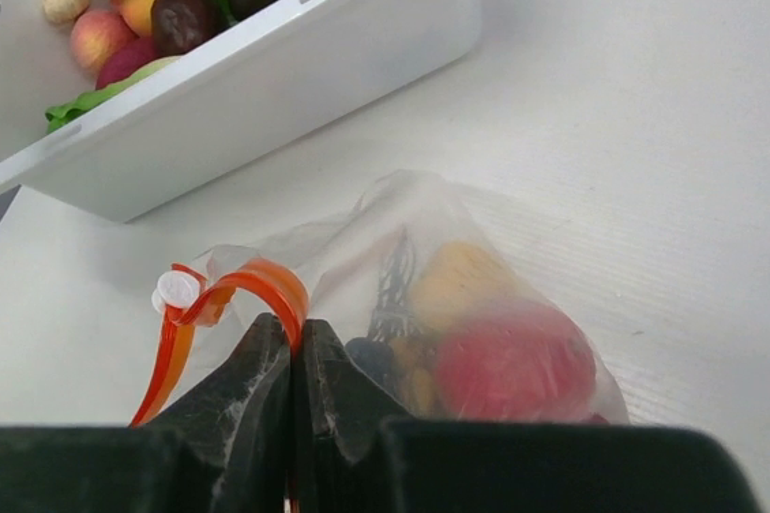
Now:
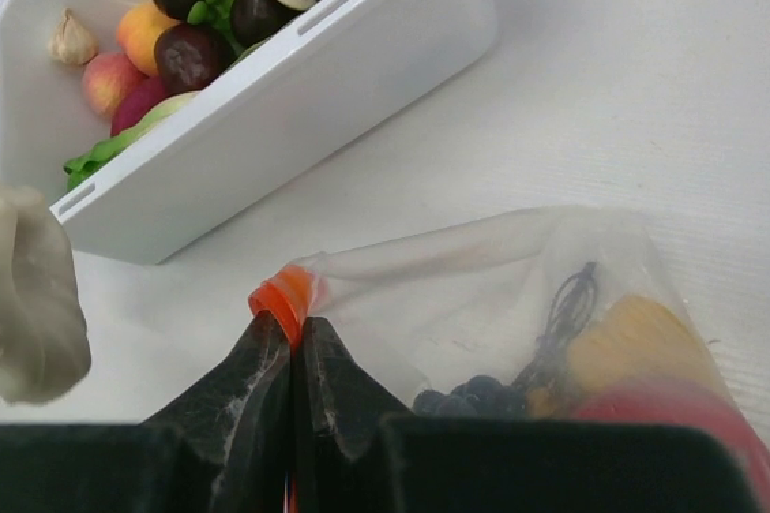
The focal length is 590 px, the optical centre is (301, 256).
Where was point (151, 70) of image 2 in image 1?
[144, 30]
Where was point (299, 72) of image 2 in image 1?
[293, 42]
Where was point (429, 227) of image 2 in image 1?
[399, 208]
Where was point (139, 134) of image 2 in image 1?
[127, 86]
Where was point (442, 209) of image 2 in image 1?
[413, 193]
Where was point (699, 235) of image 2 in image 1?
[645, 235]
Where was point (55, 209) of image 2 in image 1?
[34, 148]
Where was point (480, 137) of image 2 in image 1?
[456, 129]
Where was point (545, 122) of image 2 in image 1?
[517, 121]
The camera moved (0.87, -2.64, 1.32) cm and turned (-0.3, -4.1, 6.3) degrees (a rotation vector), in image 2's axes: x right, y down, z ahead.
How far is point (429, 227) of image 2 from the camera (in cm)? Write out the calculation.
Same point in image 1: (399, 208)
Lens distortion: small
Corrected for the turn = (399, 208) rotated by (0.3, 4.1, -6.3) degrees = (437, 191)
Parallax in y = 191 - 227 = -36 px
Pixels from centre = 191 - 256 = -65 px
Depth = (focal length * move down - pixels from centre * move ahead) / parallax = (590 * (-2.64) - (-65) * 1.32) / (-36) = (-1557.6 - (-85.8)) / (-36) = -1471.8 / (-36) = 40.9 cm
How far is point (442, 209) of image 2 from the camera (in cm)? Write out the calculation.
Same point in image 1: (413, 193)
Lens distortion: small
Corrected for the turn = (413, 193) rotated by (0.3, 4.1, -6.3) degrees = (449, 174)
Parallax in y = 174 - 209 = -35 px
Pixels from centre = 174 - 256 = -82 px
Depth = (focal length * move down - pixels from centre * move ahead) / parallax = (590 * (-2.64) - (-82) * 1.32) / (-35) = (-1557.6 - (-108.24)) / (-35) = -1449.36 / (-35) = 41.4 cm
